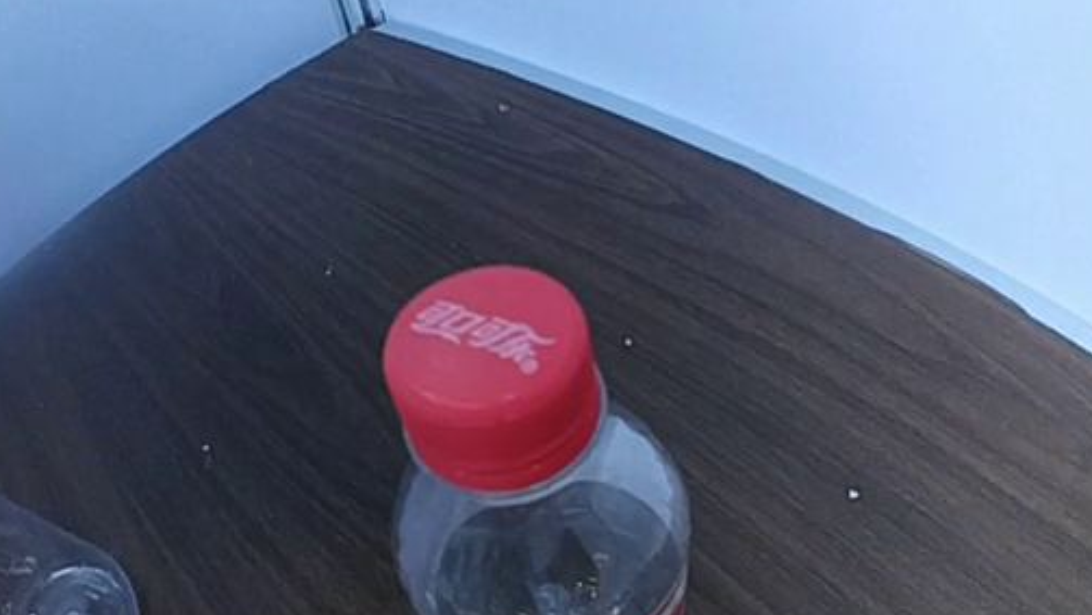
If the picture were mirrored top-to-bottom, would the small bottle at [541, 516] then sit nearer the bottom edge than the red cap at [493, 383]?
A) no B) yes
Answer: A)
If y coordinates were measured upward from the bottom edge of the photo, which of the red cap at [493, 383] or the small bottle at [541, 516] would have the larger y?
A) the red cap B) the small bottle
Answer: A)
